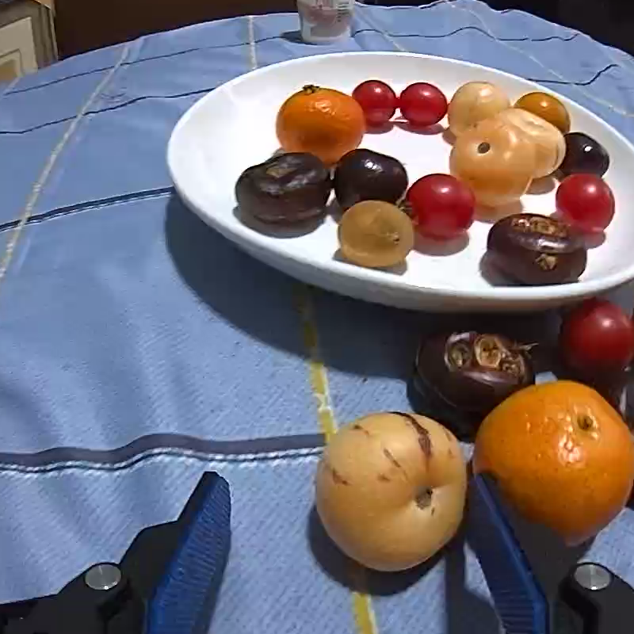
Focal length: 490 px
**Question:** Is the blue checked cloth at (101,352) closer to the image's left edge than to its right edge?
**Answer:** yes

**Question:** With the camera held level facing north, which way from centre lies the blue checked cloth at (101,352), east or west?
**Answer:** west

